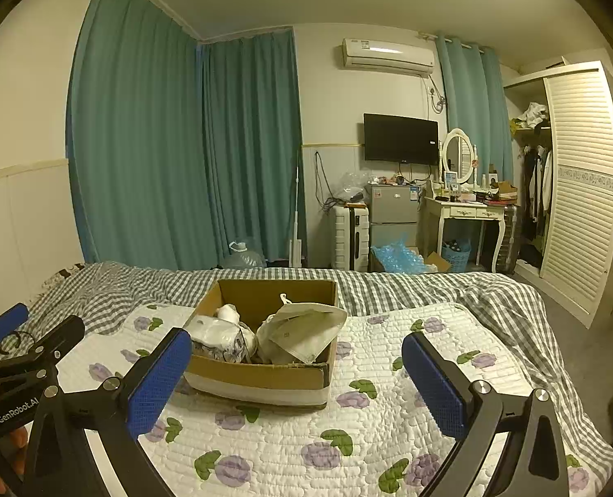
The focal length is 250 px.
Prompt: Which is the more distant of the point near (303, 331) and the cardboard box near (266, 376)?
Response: The point near (303, 331)

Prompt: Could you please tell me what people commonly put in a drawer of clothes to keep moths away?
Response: Cedar or lavender.

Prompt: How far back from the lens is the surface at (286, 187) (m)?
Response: 2.305 m

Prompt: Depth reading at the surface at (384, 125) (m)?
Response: 1.976 m

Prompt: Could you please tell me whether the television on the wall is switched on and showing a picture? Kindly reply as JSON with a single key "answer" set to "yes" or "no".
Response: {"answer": "no"}

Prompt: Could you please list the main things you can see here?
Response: A bed, a cardboard box, robot grippers, curtains, an air conditioner, a television, a suitcase, a small fridge, a dressing table with a mirror, and a wardrobe.

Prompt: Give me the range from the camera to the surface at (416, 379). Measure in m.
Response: 0.090 m

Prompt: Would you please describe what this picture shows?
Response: A robot's two grippers reach over a bed with a floral quilted cover, where an open cardboard box holds some white items, in a bedroom with teal curtains and furniture along the far wall.

